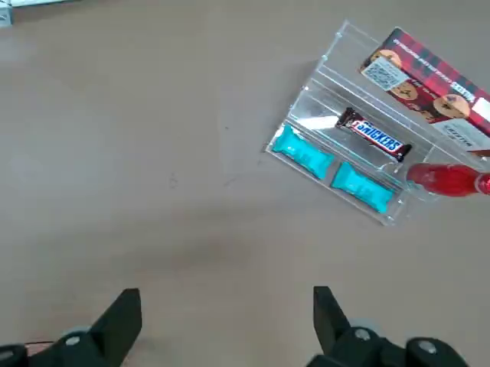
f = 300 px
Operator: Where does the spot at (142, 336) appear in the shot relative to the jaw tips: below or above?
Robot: below
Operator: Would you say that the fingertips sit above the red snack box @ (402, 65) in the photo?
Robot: no
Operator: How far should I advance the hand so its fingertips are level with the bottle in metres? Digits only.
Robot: 0.287
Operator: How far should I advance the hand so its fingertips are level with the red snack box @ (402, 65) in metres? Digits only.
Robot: 0.257
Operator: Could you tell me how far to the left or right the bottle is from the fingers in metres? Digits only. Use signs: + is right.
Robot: 0.310
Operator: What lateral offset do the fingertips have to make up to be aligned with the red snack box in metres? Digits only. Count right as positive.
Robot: 0.214
